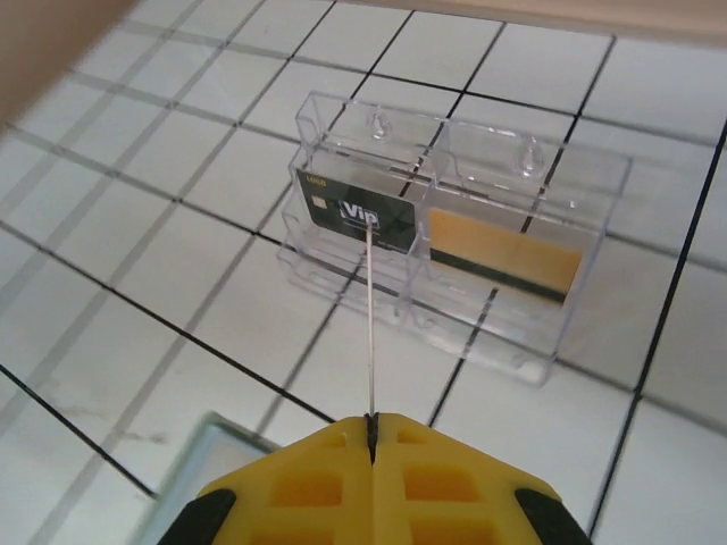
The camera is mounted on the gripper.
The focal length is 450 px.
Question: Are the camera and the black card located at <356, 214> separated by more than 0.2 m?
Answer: yes

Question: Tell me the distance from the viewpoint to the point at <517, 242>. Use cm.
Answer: Close to 24.2 cm.

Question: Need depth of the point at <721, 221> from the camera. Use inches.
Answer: 11.6 in, roughly.

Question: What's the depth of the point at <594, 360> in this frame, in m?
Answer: Roughly 0.274 m.

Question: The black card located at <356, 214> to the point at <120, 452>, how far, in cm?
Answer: Approximately 23.8 cm.

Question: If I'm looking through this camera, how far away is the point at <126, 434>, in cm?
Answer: Somewhere near 32.3 cm.

